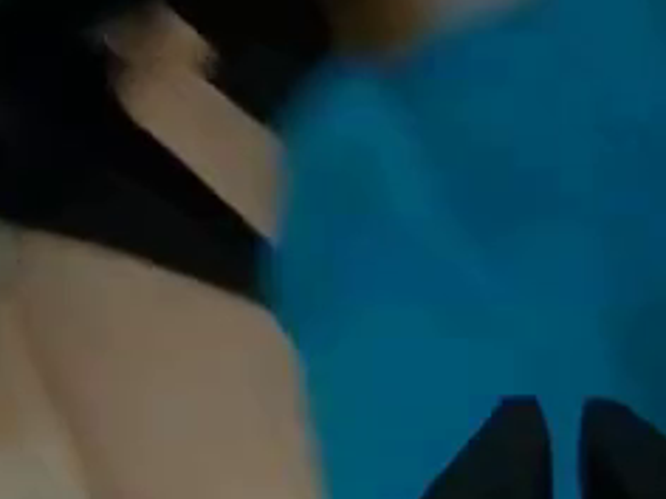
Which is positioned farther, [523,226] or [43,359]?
[43,359]

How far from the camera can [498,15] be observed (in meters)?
0.237

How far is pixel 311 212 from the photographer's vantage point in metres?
0.229

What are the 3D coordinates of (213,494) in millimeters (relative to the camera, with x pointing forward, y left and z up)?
(270, 33, -71)

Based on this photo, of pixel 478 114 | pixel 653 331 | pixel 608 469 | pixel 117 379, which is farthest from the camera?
pixel 117 379

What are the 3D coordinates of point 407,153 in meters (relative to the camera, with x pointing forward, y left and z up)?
(0.220, -0.018, 0.023)

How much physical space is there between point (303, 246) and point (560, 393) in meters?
0.075

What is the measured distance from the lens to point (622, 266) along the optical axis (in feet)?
0.612

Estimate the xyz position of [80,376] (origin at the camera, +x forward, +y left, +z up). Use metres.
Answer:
(0.329, 0.085, -0.044)

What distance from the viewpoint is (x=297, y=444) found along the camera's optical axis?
0.254 metres

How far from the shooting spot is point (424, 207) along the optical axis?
0.697ft

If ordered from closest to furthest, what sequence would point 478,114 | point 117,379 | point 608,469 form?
point 608,469 < point 478,114 < point 117,379

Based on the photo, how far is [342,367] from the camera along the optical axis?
21.4cm

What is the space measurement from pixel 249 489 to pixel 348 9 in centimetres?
14.8

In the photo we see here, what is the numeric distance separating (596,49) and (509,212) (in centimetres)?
4.6

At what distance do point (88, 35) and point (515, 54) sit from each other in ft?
0.337

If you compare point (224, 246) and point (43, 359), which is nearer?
point (224, 246)

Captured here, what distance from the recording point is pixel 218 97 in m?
0.321

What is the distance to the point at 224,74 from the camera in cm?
27.1

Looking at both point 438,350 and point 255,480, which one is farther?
point 255,480

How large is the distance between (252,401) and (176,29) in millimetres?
149

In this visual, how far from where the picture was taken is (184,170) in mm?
222

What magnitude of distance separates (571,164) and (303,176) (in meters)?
0.068
